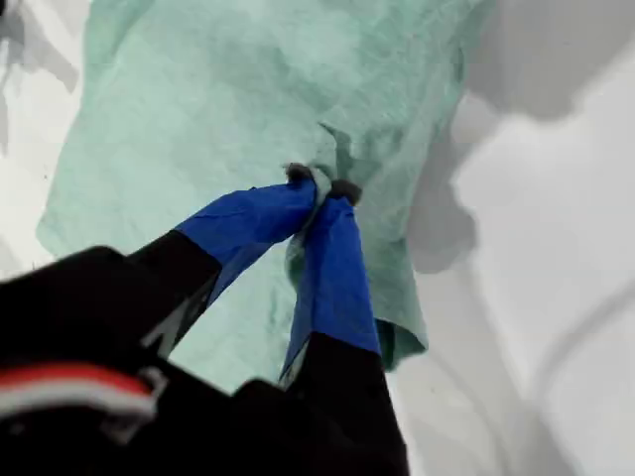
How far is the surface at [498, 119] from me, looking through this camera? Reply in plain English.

It's 194 mm away.

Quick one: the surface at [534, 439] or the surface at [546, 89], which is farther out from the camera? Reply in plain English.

The farther one is the surface at [534, 439].

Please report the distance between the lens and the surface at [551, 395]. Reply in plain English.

I'd say 211 mm.

